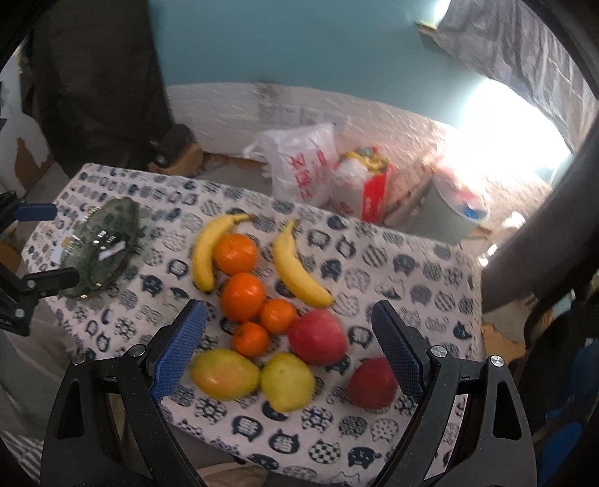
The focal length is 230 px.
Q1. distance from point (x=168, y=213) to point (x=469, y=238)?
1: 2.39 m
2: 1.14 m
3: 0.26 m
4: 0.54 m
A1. 2: 1.14 m

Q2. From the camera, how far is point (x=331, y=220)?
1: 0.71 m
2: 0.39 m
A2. 2: 0.39 m

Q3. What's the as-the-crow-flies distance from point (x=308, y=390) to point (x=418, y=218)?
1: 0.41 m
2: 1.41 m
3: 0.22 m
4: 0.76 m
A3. 4: 0.76 m

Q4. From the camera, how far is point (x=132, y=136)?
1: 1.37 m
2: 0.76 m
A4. 2: 0.76 m

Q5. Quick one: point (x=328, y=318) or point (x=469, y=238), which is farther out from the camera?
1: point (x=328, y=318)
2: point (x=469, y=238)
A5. 2: point (x=469, y=238)

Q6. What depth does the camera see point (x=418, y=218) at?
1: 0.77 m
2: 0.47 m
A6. 1: 0.77 m

